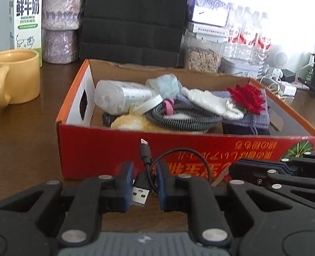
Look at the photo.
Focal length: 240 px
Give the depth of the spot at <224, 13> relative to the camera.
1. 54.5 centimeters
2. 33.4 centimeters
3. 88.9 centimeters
1. 54.5 centimeters
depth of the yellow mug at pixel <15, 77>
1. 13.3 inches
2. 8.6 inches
1. 13.3 inches
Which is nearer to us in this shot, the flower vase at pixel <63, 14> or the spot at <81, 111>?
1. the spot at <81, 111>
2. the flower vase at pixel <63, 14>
1. the spot at <81, 111>
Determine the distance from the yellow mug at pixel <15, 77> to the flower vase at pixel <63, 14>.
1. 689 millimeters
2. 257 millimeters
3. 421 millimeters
2. 257 millimeters
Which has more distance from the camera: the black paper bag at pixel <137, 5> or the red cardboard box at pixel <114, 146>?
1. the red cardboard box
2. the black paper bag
2. the black paper bag
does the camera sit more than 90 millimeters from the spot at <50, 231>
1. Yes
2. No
2. No
